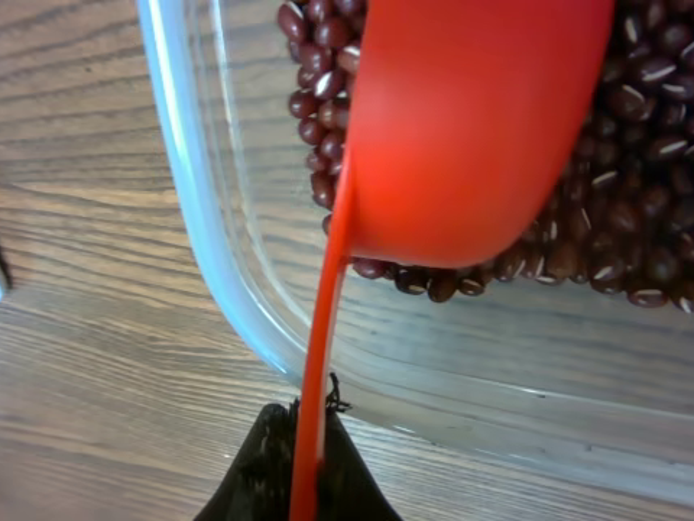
[request] Give me the range from the camera to the spot at (642,227). A rough figure will do.
[reply] 102 mm
[request] What's the as-the-crow-flies distance from the spot at (265,421) to the spot at (642,227)? A rough figure will do.
[reply] 86 mm
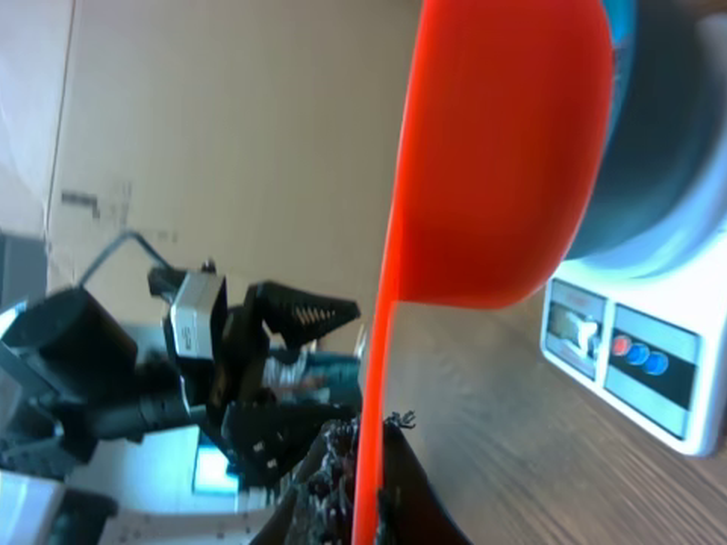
[request] Give me the range from the camera to the spot at (49,76). A rough figure will do.
[reply] 853 mm
[request] What's the as-the-crow-flies distance from the spot at (91,320) to the spot at (620,193)? A rough figure will do.
[reply] 317 mm
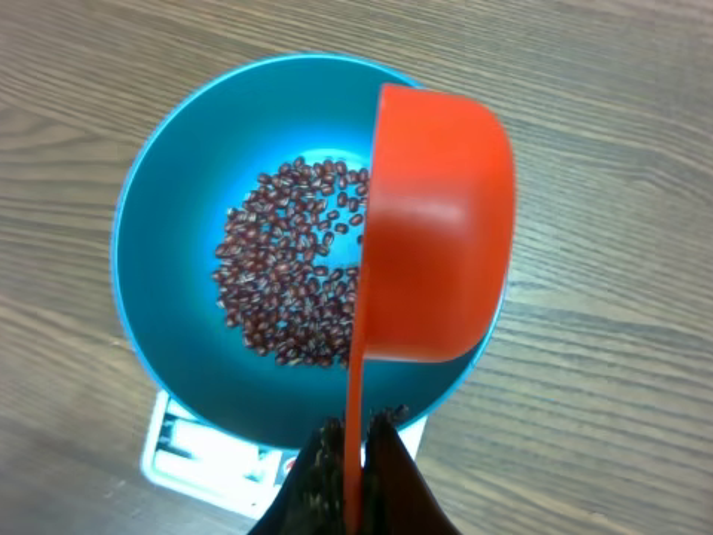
[request] Give me the range from the camera to the spot at (229,85). A rough figure will do.
[reply] 207 mm
[request] What's the as-the-crow-flies distance from the spot at (229,85) to the spot at (235,198)? A rough figure will do.
[reply] 65 mm
